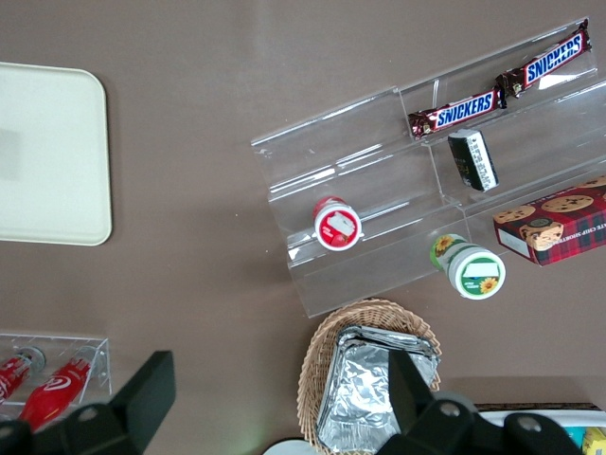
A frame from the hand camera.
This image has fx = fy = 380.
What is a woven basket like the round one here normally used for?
It is normally used for holding or serving things such as food.
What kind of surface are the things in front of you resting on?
They are resting on a plain, smooth greyish-brown surface.
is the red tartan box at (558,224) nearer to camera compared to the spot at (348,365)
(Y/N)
Y
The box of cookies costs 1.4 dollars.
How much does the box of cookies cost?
1.4 dollars
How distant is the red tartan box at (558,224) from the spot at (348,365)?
33.8 cm
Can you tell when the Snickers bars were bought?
No, I can't tell from the photo when they were bought.
